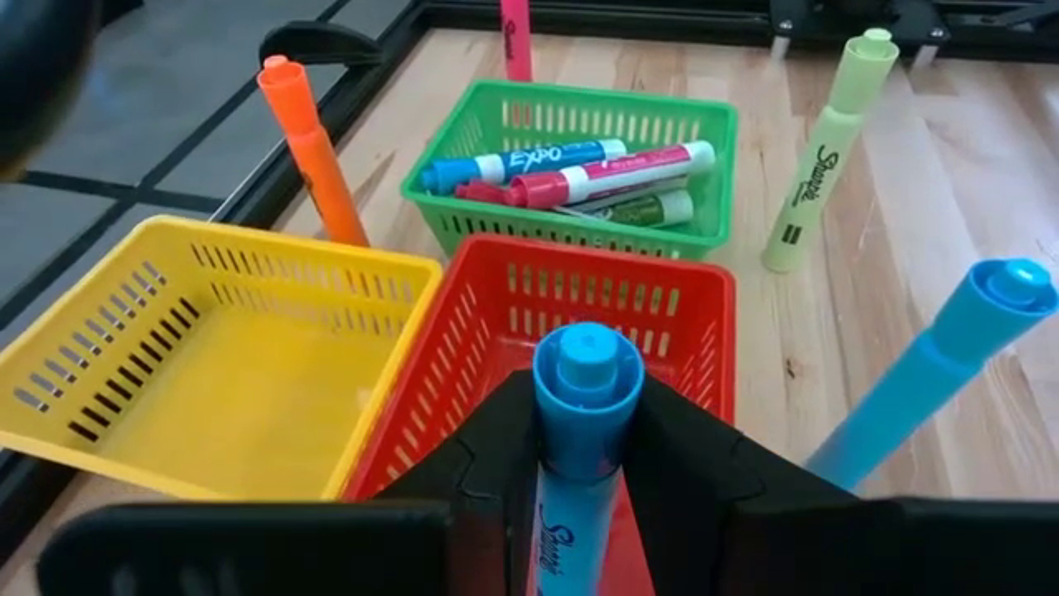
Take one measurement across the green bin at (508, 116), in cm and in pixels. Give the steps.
Physical size ≈ 15.4 cm
Opposite edges: (414, 166), (734, 173)
Size in the image = √((734 − 414)² + (173 − 166)²) = 320 px
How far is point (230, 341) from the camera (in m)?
0.27
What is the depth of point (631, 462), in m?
0.09
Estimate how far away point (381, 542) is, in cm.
3.6
